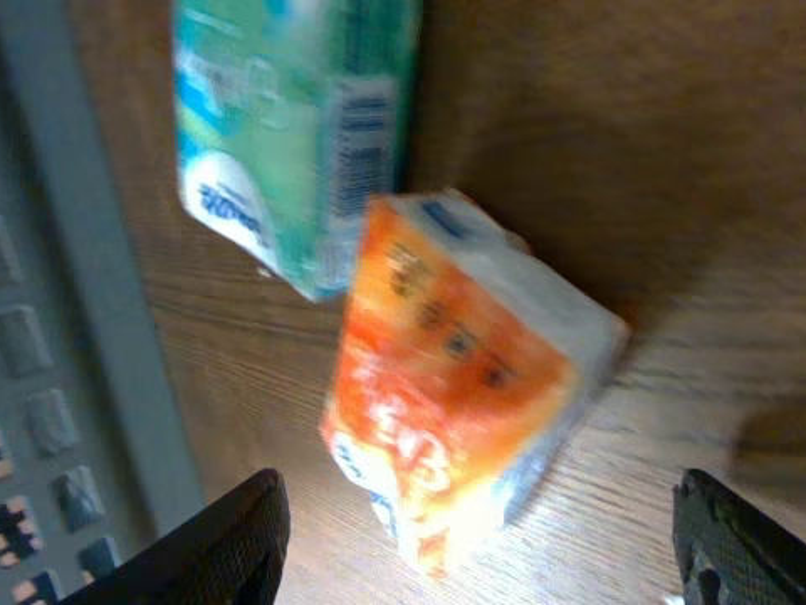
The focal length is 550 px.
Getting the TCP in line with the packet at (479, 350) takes 1mm to the right and 23mm up.
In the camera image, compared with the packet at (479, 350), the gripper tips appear lower.
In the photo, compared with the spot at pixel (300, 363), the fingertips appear lower.
